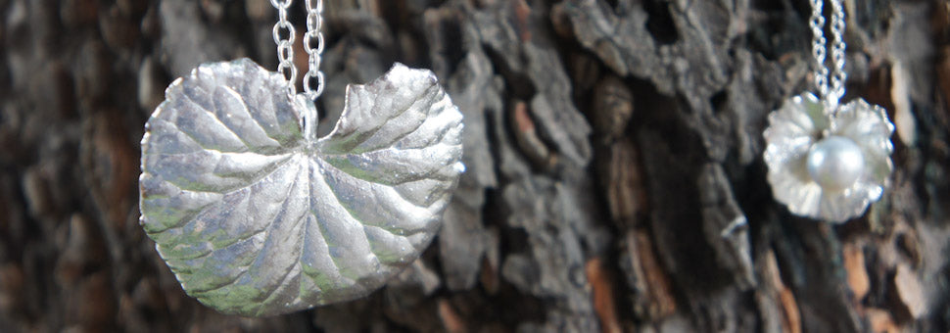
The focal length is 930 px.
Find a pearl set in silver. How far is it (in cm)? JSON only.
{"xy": [828, 157], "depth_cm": 9.8}
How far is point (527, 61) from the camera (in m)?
0.098
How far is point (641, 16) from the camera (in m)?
0.098
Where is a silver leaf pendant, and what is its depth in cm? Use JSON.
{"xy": [295, 185], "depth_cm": 8.4}
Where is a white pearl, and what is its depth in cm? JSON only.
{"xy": [835, 163], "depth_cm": 9.7}
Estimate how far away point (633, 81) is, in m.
0.100
